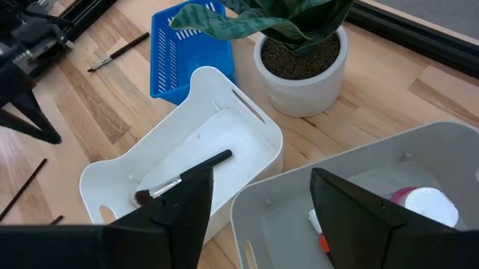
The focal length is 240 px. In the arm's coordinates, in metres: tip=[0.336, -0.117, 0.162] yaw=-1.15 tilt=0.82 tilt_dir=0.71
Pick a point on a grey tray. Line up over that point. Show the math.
Grey tray: pixel (300, 202)
Going straight down, the gripper lands at: (296, 215)
Error right in the image ≈ 0.005 m
Error up in the image ≈ 0.014 m
Image right, in the arm's axes = (cos(yaw), sin(yaw)) = (cos(-1.15), sin(-1.15)) = (0.408, -0.913)
Image up, in the arm's axes = (-sin(yaw), cos(yaw)) = (0.913, 0.408)
Move = error right × image right + error up × image up = 0.005 × (0.408, -0.913) + 0.014 × (0.913, 0.408) = (0.015, 0.001) m
New position = tip + move = (0.336, -0.117) + (0.015, 0.001) = (0.351, -0.116) m
Length of the move = √(0.015² + 0.001²) = 0.015 m
Lined up before the move (within 0.02 m)? 0.015 < 0.02, so yes
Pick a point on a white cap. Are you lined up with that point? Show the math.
White cap: pixel (419, 205)
Going straight down, the gripper lands at: (296, 215)
Error right in the image ≈ 0.082 m
Error up in the image ≈ -0.006 m (as if seen from straight overhead; perspective puts the point's pixel above the landing spot)
Image right, in the arm's axes = (cos(yaw), sin(yaw)) = (cos(-1.15), sin(-1.15)) = (0.408, -0.913)
Image up, in the arm's axes = (-sin(yaw), cos(yaw)) = (0.913, 0.408)
Move = error right × image right + error up × image up = 0.082 × (0.408, -0.913) + (-0.006) × (0.913, 0.408) = (0.028, -0.077) m
New position = tip + move = (0.336, -0.117) + (0.028, -0.077) = (0.364, -0.194) m
Length of the move = √(0.028² + (-0.077)²) = 0.082 m
Lined up (within 0.02 m)? 0.082 ≥ 0.02, so no
